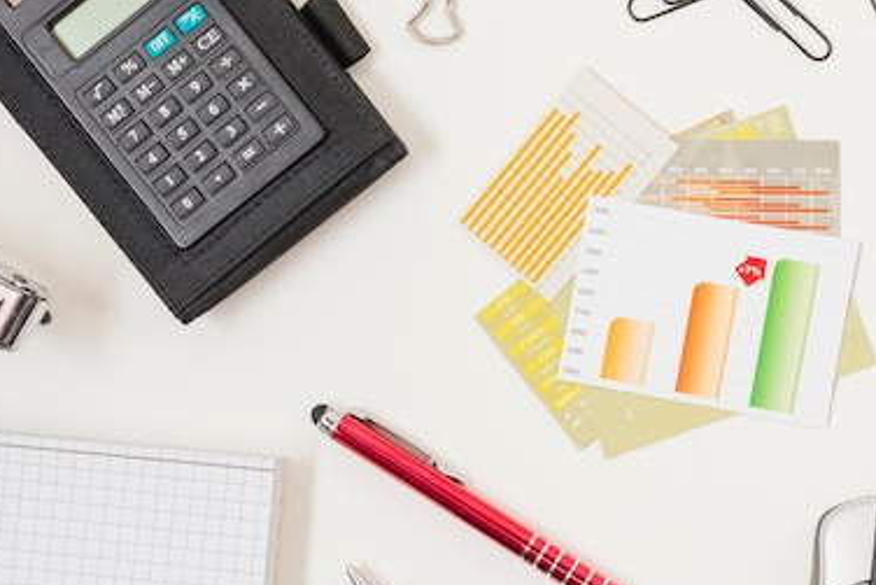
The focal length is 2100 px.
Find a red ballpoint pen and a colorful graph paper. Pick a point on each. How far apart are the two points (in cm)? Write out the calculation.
Red ballpoint pen: at (485, 518), depth ≈ 67.8 cm
Colorful graph paper: at (709, 311), depth ≈ 69.0 cm
Offset in the image plane ≈ 9.8 cm
Depth offset = 69.0 - 67.8 = 1.2 cm
Distance = sqrt(offset in the image plane^2 + depth offset^2) = sqrt(9.8^2 + 1.2^2) = 9.9 cm
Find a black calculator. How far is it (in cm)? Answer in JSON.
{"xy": [147, 59], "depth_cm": 67.3}
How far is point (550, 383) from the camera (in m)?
0.688
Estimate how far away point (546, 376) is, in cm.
68.8
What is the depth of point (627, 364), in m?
0.688
